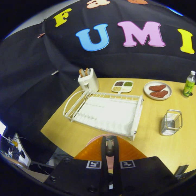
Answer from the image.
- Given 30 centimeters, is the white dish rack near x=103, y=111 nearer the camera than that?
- No.
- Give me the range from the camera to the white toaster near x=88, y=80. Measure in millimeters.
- 622 millimeters from the camera.
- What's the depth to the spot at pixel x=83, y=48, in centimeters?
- Maybe 73.8 centimeters.
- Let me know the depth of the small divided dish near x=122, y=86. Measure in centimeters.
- Estimated at 66.2 centimeters.
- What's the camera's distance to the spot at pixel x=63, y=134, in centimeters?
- That's 47.2 centimeters.
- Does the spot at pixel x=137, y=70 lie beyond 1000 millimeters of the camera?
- No.
